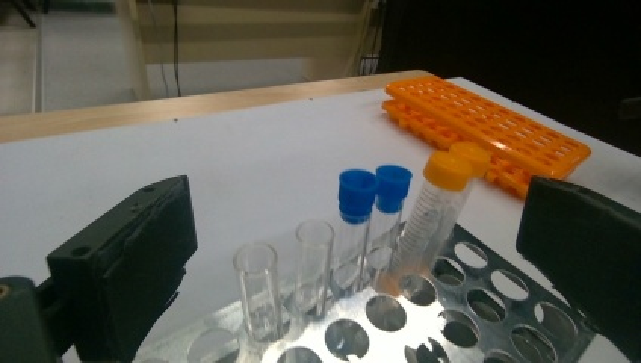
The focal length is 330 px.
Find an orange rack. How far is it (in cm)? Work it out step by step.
Position in the image: (434, 109)
Edge pixels: (386, 92), (565, 176)
Span in pixels = sqrt((565 - 386)**2 + (176 - 92)**2) = 198 px
True span ~ 23.8 cm
Distance = focal length * true span / span in pixels = 330 * 23.8 / 198 = 39.7 cm
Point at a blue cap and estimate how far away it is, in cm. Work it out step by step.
Position in the image: (395, 176)
Edge pixels: (394, 165), (394, 212)
Span in pixels = 212 - 165 = 47 px
True span ~ 2.2 cm
Distance = focal length * true span / span in pixels = 330 * 2.2 / 47 = 15.4 cm
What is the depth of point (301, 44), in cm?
175.7
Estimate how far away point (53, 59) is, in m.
2.117
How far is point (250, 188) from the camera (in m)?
0.318
